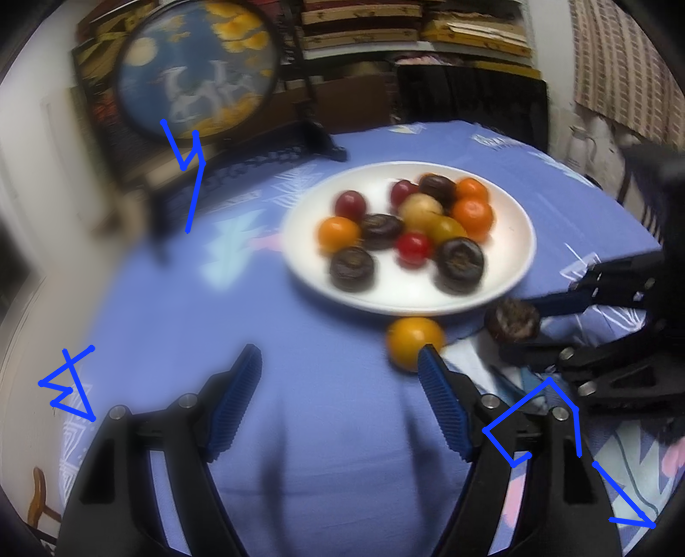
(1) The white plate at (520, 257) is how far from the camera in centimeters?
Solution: 18.7
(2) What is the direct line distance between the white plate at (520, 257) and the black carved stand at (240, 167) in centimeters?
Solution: 44.8
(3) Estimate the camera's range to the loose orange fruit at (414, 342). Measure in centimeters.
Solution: 15.1
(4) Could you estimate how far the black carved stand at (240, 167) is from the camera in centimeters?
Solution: 42.1
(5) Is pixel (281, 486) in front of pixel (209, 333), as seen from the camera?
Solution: yes
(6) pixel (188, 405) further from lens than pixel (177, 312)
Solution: no
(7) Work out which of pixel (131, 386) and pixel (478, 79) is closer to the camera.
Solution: pixel (131, 386)
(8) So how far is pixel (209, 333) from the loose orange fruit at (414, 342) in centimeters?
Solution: 18.2
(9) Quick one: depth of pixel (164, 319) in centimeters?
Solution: 24.7
